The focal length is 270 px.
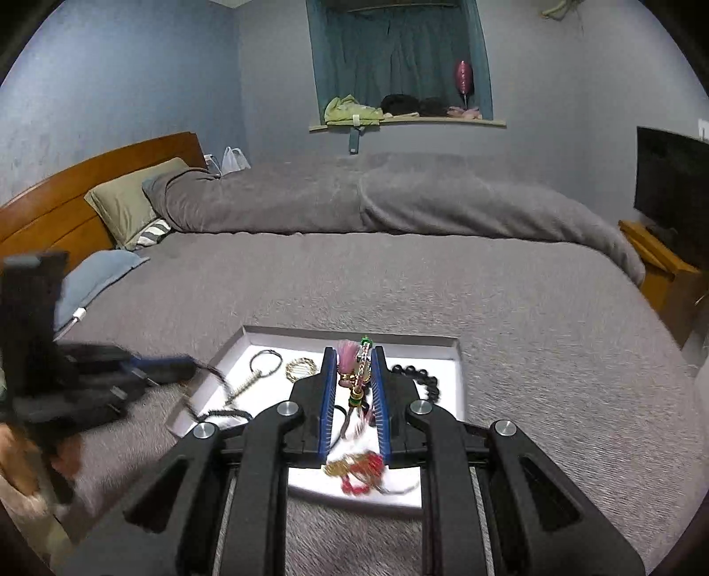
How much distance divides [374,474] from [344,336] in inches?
6.74

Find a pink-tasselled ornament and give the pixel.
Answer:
(350, 367)

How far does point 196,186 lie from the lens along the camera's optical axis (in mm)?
1115

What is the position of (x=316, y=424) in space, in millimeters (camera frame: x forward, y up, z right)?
(74, -40, -10)

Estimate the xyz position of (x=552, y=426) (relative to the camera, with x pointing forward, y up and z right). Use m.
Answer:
(0.191, -0.136, 0.201)

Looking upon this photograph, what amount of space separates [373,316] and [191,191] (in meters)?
1.164

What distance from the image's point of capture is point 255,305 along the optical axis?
478 mm

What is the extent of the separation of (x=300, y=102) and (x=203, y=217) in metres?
1.653

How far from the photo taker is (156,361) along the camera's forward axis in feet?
0.520

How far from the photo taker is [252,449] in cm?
5.9

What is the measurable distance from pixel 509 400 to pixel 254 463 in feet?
0.899

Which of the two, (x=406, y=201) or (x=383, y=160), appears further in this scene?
(x=383, y=160)

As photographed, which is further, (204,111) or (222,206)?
(204,111)

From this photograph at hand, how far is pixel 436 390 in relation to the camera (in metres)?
0.258

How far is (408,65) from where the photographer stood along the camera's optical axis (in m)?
1.917

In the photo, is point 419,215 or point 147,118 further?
point 147,118

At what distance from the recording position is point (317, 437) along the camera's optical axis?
0.224 feet

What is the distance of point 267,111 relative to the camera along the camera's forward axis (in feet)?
6.620
